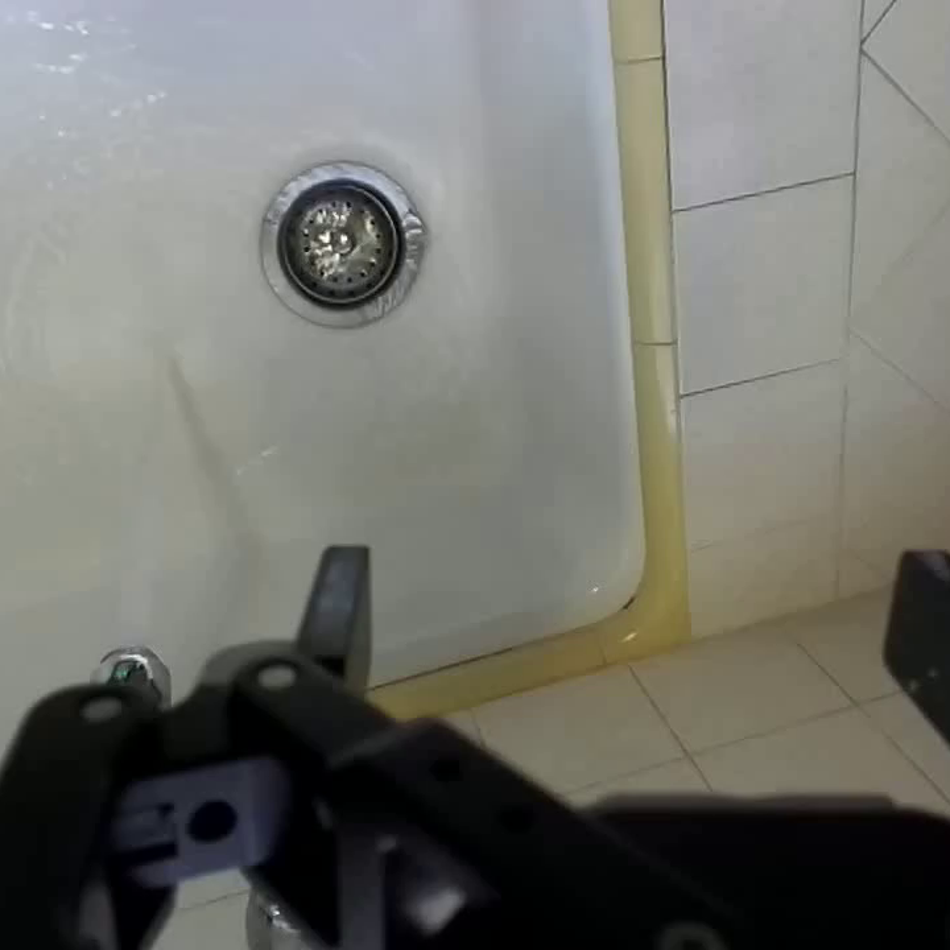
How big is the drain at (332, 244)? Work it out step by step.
Physical size ≈ 11.2 cm
Edges: (261, 244), (424, 244)
Size in the image = 424 − 261 = 163 px
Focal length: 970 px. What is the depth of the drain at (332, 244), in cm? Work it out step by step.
Distance = focal length × physical size ÷ size in the image = 970 × 11.2 ÷ 163 = 66.7 cm
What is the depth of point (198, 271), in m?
0.651
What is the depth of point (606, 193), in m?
0.535
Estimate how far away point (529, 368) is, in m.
0.716
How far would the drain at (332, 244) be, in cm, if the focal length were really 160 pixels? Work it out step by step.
Distance = focal length × physical size ÷ size in the image = 160 × 11.2 ÷ 163 = 11.0 cm
